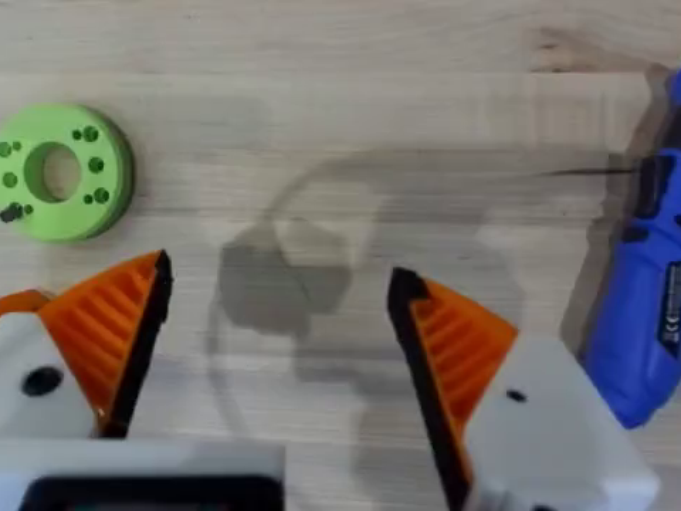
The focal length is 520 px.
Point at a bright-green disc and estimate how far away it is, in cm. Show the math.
Location: (48, 127)
Endpoints: (60, 105), (60, 240)
Size in pixels = 240 - 105 = 135 px
Physical size: about 8.3 cm
Depth = focal length * physical size / size in pixels = 520 * 8.3 / 135 = 32.0 cm
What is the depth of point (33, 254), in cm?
34.8
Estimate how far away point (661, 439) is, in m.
0.317
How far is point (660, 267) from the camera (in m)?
0.273
